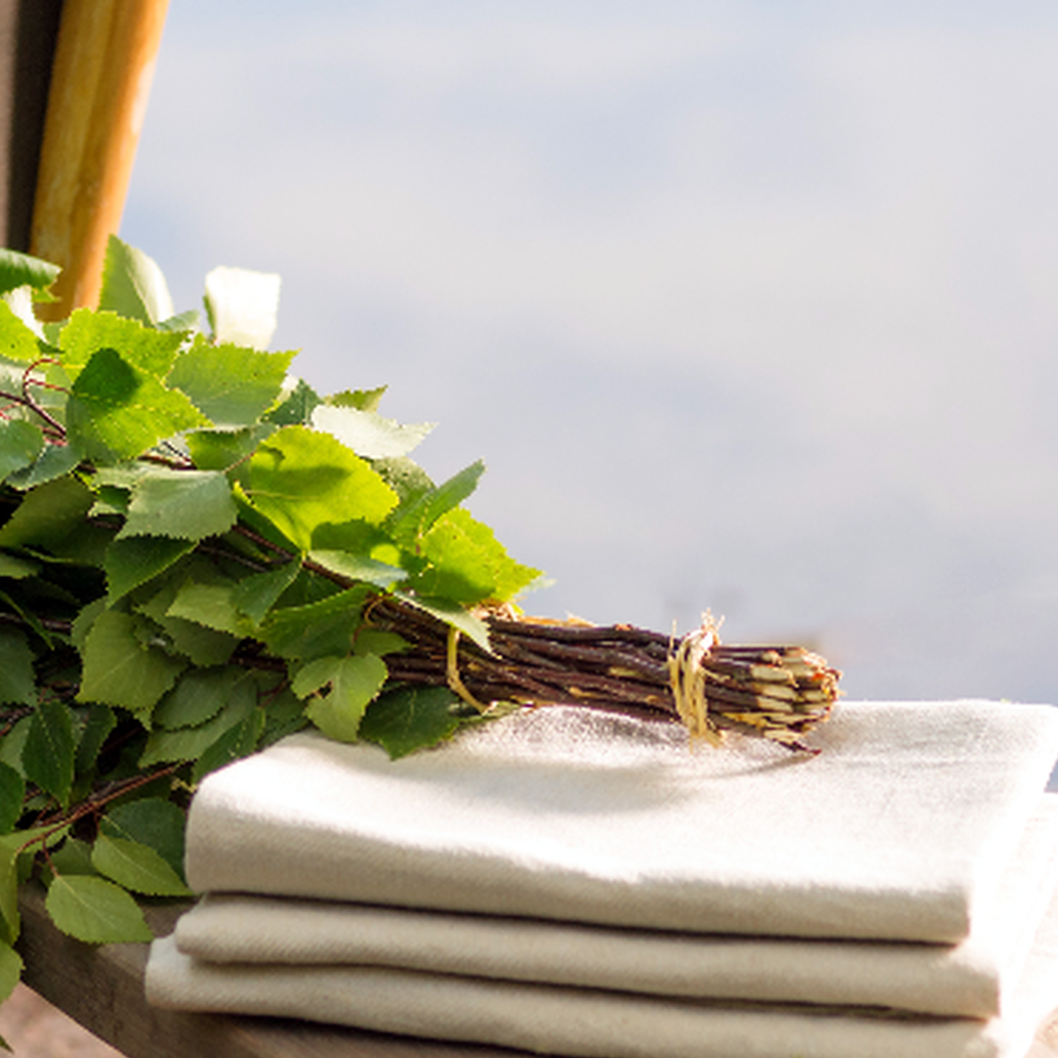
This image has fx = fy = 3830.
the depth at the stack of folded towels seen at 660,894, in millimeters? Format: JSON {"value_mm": 1148}
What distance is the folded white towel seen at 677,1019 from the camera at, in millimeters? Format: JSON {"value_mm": 1158}
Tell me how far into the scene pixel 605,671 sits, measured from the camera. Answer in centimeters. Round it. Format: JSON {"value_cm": 129}
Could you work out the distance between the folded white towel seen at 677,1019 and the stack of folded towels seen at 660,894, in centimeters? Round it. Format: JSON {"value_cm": 4}
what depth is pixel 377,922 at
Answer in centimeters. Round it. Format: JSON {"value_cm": 118}
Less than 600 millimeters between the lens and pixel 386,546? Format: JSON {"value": false}
